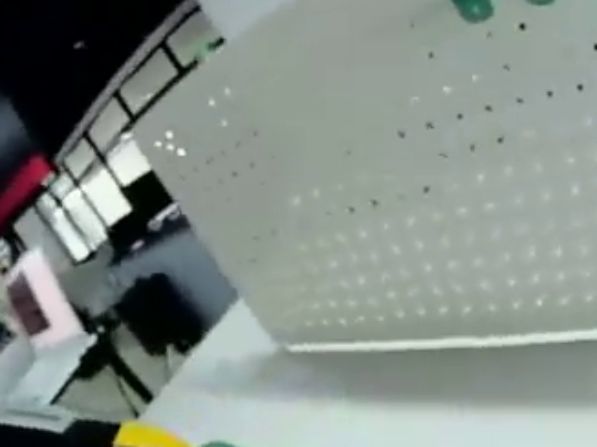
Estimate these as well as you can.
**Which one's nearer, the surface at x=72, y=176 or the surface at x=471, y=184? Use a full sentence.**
In the depth comparison of the surface at x=72, y=176 and the surface at x=471, y=184, the closer one is the surface at x=471, y=184.

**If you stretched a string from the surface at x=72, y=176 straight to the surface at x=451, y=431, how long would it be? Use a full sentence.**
The segment joining the surface at x=72, y=176 and the surface at x=451, y=431 has a length of 241.0 inches.

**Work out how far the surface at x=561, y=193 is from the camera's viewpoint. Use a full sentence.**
The distance between the lens and the surface at x=561, y=193 is 10.2 inches.

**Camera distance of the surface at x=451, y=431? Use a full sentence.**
In camera coordinates, the surface at x=451, y=431 has a depth of 11.4 inches.

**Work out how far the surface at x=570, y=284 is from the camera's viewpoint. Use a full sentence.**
From the lens, the surface at x=570, y=284 is about 11.2 inches away.

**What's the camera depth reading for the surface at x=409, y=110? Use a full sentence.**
Seen from the camera, the surface at x=409, y=110 lies at a depth of 11.5 inches.

